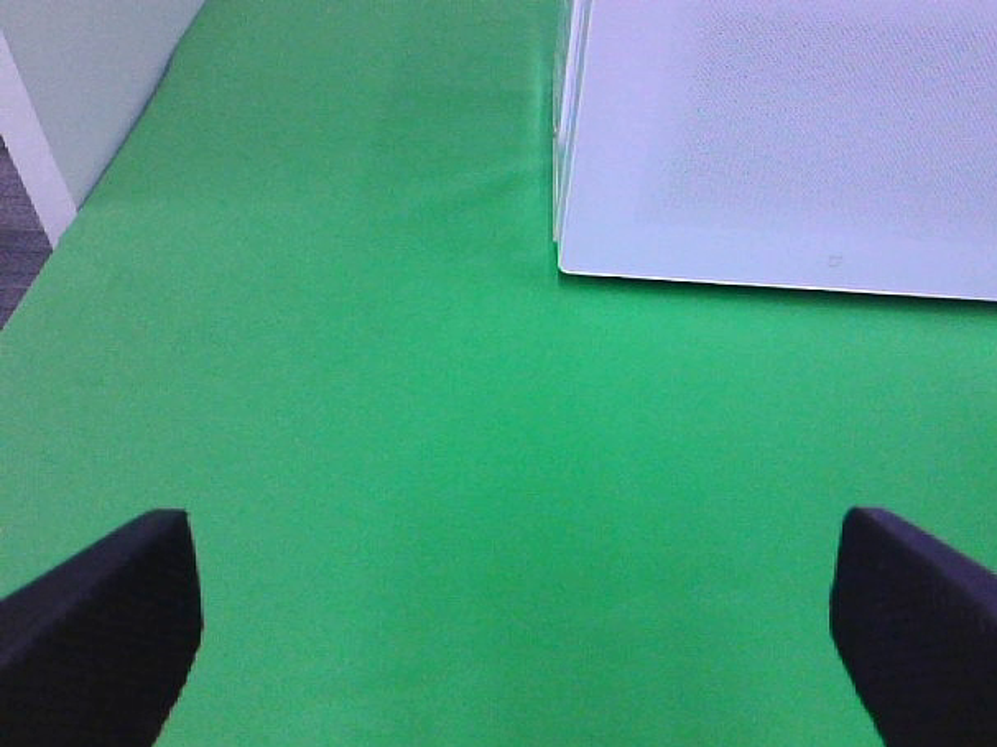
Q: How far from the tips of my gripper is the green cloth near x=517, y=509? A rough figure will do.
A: 28 cm
